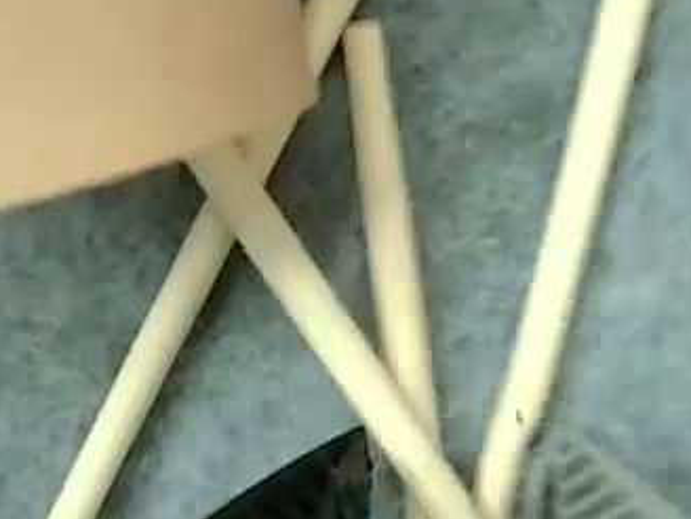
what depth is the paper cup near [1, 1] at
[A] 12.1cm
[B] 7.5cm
[B]

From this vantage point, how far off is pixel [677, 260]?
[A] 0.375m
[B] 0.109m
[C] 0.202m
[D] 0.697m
[B]

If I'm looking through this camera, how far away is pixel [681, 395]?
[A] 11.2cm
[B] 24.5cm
[A]

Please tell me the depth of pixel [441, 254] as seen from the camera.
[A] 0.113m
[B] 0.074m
[A]

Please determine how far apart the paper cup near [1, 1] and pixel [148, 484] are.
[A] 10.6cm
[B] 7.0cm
[B]

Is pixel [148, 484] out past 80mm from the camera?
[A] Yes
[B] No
[A]

